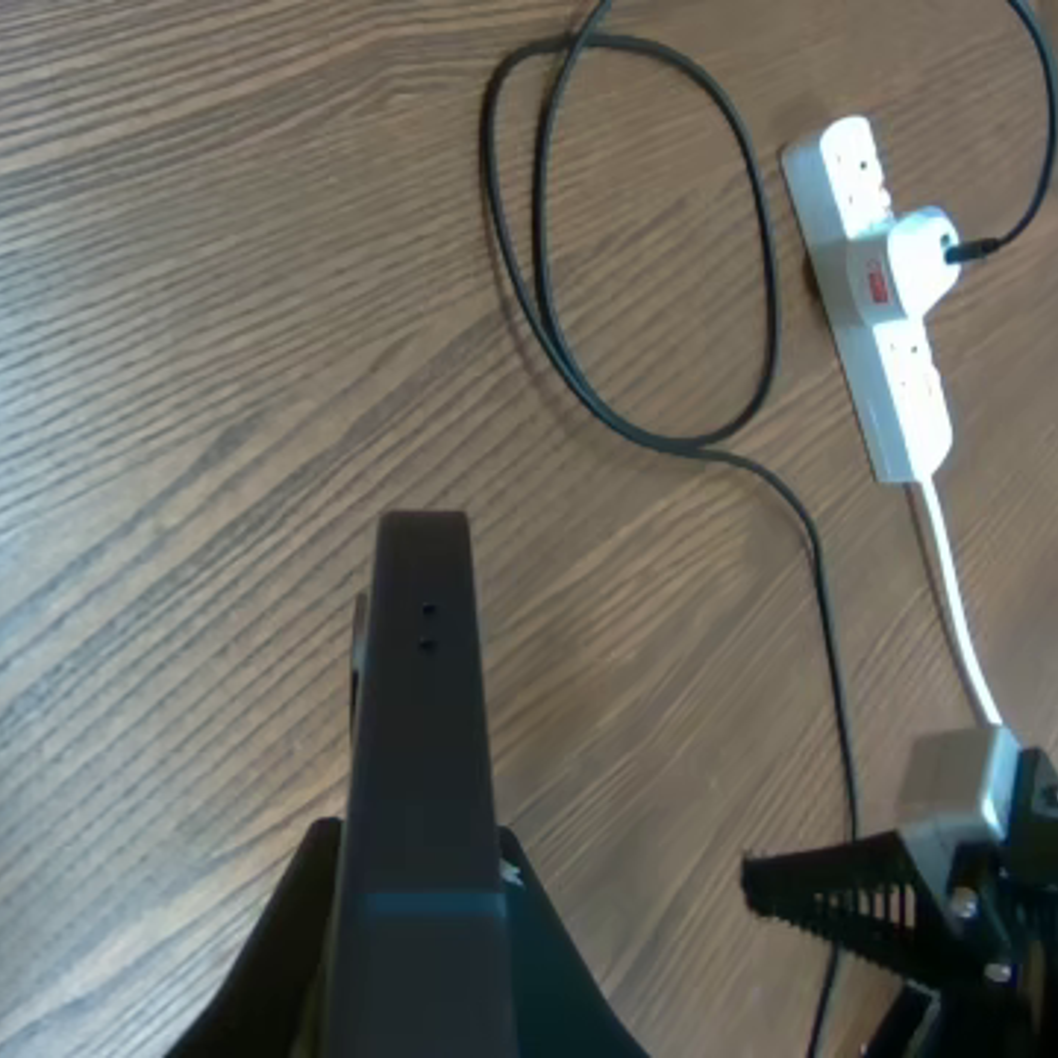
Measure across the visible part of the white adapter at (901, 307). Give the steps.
Physical span ~ 20.5 cm
Endpoints: (845, 118), (945, 453)
Span in the image = sqrt((945 - 845)**2 + (453 - 118)**2) = 350 px
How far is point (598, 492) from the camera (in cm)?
42.5
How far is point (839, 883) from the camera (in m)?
0.328
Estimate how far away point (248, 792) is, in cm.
31.9
